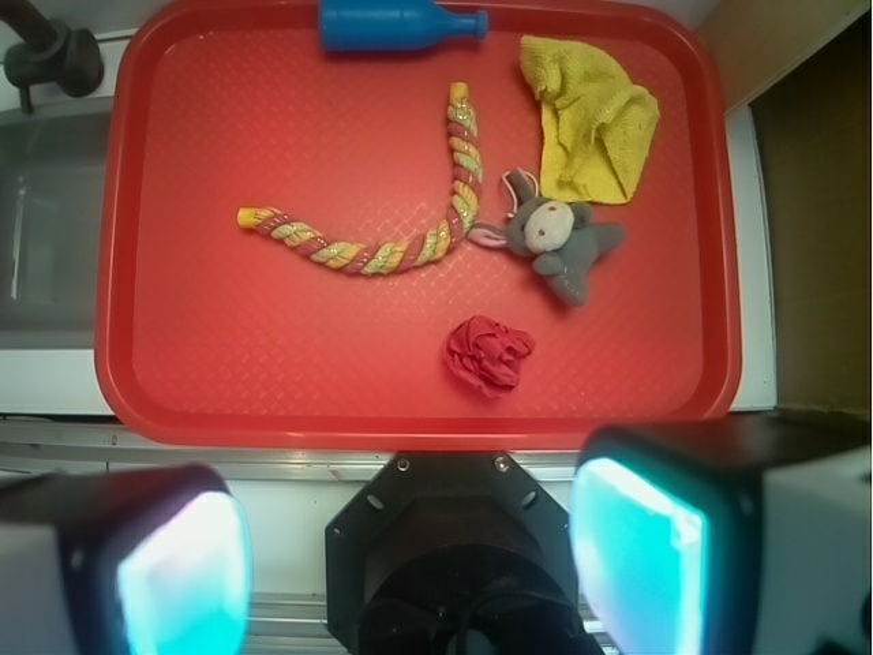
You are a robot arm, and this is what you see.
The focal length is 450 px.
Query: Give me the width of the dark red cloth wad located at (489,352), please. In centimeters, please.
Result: 4.5cm.
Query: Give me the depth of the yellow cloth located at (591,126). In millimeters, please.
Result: 257mm.
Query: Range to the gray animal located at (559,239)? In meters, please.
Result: 0.255m.
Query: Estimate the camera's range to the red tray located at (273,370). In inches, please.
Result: 11.3in.
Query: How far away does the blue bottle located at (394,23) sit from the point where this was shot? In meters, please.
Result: 0.274m.
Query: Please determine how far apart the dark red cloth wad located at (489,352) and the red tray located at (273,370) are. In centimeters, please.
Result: 13.7cm.
